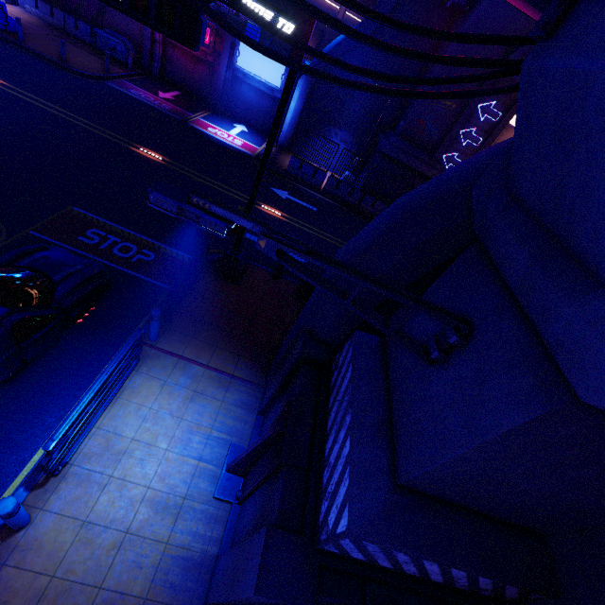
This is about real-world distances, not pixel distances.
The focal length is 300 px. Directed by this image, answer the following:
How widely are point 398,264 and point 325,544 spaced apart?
385cm

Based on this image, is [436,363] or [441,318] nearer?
[441,318]

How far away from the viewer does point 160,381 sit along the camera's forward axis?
7.15 m

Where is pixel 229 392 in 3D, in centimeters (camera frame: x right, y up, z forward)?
(-185, -228, 764)

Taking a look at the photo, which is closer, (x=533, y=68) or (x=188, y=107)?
(x=533, y=68)

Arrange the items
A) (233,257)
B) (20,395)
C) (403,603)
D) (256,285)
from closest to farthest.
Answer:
1. (403,603)
2. (20,395)
3. (233,257)
4. (256,285)

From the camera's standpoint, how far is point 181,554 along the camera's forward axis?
207 inches

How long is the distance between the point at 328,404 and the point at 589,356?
385 centimetres

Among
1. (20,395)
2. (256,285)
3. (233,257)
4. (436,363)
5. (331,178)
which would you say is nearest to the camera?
(436,363)

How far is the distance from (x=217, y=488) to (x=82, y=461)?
253 centimetres

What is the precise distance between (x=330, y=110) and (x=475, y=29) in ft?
28.8

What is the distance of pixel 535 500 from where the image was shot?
115 inches

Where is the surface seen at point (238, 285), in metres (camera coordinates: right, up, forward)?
(-2.20, 0.57, 10.44)

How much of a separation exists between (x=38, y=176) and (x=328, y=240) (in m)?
11.8

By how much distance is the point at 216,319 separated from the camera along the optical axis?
909cm

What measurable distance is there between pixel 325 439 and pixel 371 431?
3.79 ft

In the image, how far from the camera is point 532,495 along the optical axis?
2.86 metres

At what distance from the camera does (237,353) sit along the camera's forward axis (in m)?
8.55

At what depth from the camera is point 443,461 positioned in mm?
2689

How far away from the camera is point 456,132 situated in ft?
57.5

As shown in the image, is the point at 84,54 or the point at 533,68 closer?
the point at 533,68

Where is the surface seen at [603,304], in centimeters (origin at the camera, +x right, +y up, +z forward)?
(173, -1, 174)

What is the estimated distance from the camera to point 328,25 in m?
4.28
